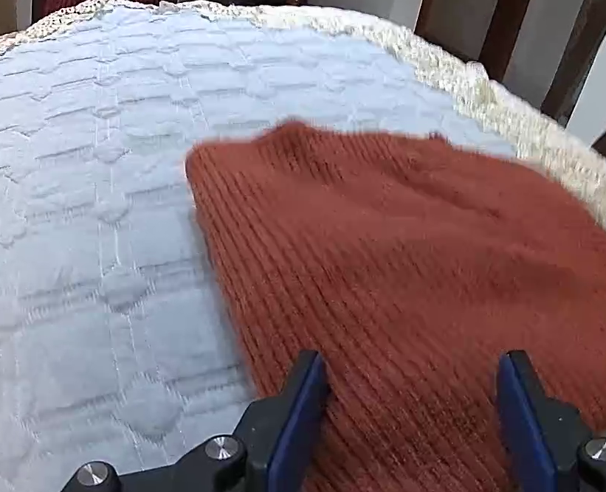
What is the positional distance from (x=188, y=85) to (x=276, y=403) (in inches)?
12.40

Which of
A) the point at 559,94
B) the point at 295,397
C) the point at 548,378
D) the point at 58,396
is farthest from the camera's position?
the point at 559,94

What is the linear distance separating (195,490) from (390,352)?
0.075m

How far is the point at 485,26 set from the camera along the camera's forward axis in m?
2.774

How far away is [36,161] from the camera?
0.843 feet

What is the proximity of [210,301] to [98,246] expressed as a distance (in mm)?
68

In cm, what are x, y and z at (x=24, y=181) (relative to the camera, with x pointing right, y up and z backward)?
(-17.6, 3.8, -24.2)

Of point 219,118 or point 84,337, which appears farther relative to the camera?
point 219,118

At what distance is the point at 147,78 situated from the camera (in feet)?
1.170

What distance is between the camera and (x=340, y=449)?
0.115 m

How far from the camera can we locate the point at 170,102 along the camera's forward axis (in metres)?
0.326

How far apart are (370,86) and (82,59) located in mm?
285

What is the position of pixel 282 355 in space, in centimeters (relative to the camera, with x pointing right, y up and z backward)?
(-0.7, -3.3, -13.7)

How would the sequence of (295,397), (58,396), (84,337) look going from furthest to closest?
(84,337) > (58,396) > (295,397)

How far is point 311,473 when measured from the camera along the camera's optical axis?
0.380ft

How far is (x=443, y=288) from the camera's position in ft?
0.498

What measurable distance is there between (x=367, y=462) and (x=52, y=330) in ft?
0.456

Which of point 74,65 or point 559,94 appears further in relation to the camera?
point 559,94

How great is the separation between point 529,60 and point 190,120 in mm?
3076

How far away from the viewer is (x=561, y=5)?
2298 mm

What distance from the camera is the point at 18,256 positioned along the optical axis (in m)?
0.198

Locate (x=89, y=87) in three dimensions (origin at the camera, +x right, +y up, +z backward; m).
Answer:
(-0.187, 0.129, -0.339)

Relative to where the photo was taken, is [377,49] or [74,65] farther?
[377,49]
